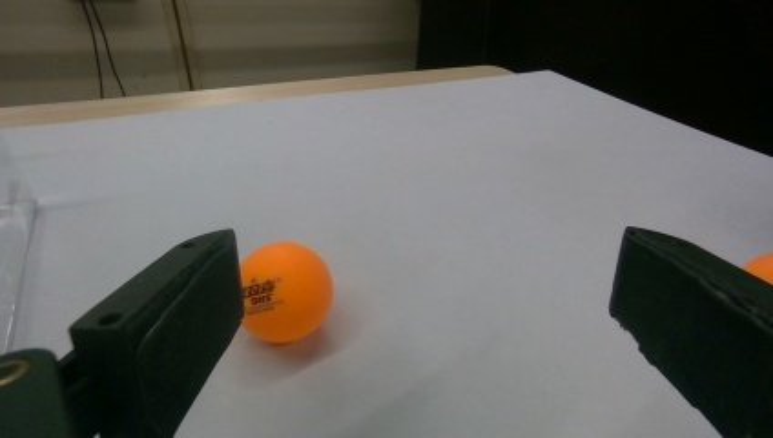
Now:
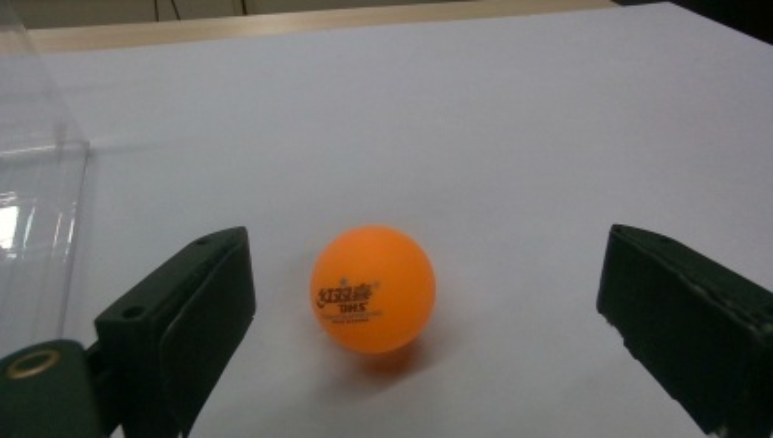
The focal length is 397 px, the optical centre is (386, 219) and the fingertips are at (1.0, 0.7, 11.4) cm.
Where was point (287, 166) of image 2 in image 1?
[219, 210]
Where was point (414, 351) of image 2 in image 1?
[320, 343]
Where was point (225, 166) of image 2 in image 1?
[163, 213]
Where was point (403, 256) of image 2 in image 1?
[303, 261]
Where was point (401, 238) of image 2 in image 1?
[304, 250]
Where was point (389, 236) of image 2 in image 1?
[293, 247]
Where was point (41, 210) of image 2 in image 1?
out of view
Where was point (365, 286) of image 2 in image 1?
[270, 282]
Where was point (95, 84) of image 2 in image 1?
[46, 153]
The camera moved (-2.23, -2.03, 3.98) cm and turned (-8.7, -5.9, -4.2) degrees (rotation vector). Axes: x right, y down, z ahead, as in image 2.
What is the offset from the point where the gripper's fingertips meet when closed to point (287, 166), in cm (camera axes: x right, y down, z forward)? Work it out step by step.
Match in image 1: (219, 210)
Lens distortion: small
With the camera's turn undone = (219, 210) rotated by (8.7, 5.9, 4.2) degrees = (266, 140)
Disparity in y = 140 − 166 = -26 px
Pixels from centre = 140 − 219 = -79 px
Depth = (focal length × move down − pixels from centre × move ahead) ÷ disparity = (397 × (-2.03) − (-79) × 3.98) ÷ (-26) = (-805.91 − (-314.42)) ÷ (-26) = -491.49 ÷ (-26) = 18.9 cm
Right of the camera = (x − centre x) × depth ÷ focal length = (287 − 386) × 18.9 ÷ 397 = -4.7 cm
Down from the camera = (y − centre y) × depth ÷ focal length = (166 − 219) × 18.9 ÷ 397 = -2.5 cm
From the fingertips = (right, down, depth) − fingertips = (-4.7, -2.5, 18.9) − (1.0, 0.7, 11.4) = (-5.7, -3.2, 7.5) cm
Between the fingers? no
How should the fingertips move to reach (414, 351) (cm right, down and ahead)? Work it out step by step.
Match in image 1: (320, 343)
Lens distortion: small
With the camera's turn undone = (320, 343) rotated by (8.7, 5.9, 4.2) degrees = (357, 275)
Disparity in y = 275 − 351 = -76 px
Pixels from centre = 275 − 219 = 56 px
Depth = (focal length × move down − pixels from centre × move ahead) ÷ disparity = (397 × (-2.03) − 56 × 3.98) ÷ (-76) = (-805.91 − 222.88) ÷ (-76) = -1028.79 ÷ (-76) = 13.5 cm
Right of the camera = (x − centre x) × depth ÷ focal length = (414 − 386) × 13.5 ÷ 397 = 1.0 cm
Down from the camera = (y − centre y) × depth ÷ focal length = (351 − 219) × 13.5 ÷ 397 = 4.5 cm
From the fingertips = (right, down, depth) − fingertips = (1.0, 4.5, 13.5) − (1.0, 0.7, 11.4) = (0.0, 3.8, 2.1) cm
Between the fingers? no
